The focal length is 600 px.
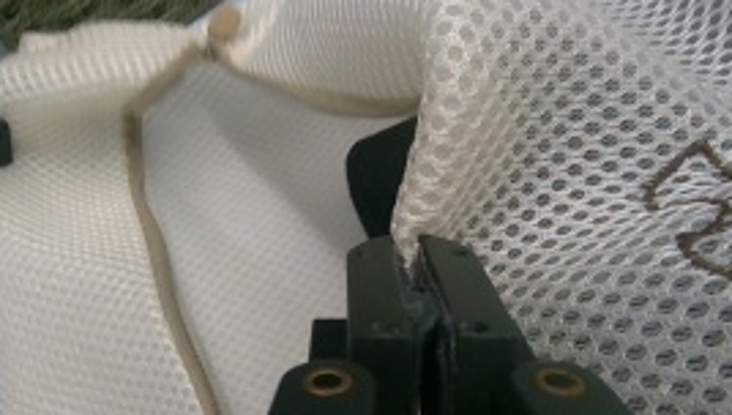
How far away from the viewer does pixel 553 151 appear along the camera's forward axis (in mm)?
157

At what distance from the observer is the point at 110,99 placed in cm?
22.2

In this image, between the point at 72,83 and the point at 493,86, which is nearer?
the point at 493,86

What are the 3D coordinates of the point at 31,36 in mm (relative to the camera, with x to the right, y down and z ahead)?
(-134, -68, 241)

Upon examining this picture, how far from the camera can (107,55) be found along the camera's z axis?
0.221 meters

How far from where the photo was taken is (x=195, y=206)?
0.229 metres

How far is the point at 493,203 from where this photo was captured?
15.7 centimetres

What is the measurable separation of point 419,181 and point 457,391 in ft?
0.230

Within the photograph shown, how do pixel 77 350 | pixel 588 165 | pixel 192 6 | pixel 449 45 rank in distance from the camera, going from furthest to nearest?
1. pixel 192 6
2. pixel 77 350
3. pixel 588 165
4. pixel 449 45

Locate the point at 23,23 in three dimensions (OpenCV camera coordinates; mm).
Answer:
(-150, -81, 263)

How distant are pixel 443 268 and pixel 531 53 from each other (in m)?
0.076

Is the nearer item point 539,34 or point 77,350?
point 539,34

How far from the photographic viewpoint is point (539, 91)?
0.504ft

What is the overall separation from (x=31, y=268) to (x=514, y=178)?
16.5cm

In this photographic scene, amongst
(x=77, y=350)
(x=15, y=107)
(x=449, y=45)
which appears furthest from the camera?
(x=15, y=107)

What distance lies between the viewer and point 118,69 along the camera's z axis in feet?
0.721

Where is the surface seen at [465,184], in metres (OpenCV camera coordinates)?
(0.024, -0.005, 0.146)

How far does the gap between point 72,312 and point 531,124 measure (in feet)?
0.509

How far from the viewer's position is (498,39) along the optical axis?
0.144m

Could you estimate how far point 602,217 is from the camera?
149mm

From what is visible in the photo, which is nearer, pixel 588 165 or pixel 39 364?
pixel 588 165

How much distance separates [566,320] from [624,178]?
0.150 feet
